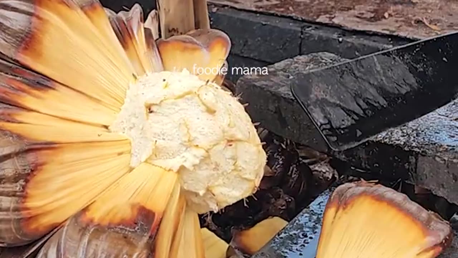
The object referred to as the creamy white fibrous core at 194,137 is roughly 12.1 cm long.
Taking its longest dimension, the cut fruit segment at 118,219 measures about 11.3 cm.
In this photo, of the creamy white fibrous core at 194,137 and the yellow husk segment at 258,235, the one closer to the camera is the creamy white fibrous core.
